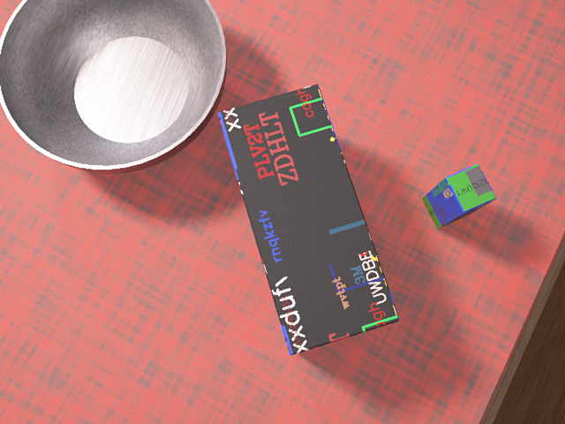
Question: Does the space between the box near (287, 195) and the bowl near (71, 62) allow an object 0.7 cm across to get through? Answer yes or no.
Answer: yes

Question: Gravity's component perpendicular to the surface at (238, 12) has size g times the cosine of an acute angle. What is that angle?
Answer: 0°

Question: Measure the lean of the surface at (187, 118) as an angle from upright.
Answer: 57°

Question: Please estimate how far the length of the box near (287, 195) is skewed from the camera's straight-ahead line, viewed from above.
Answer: 15°

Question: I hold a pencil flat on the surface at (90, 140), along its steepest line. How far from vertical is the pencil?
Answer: 59°

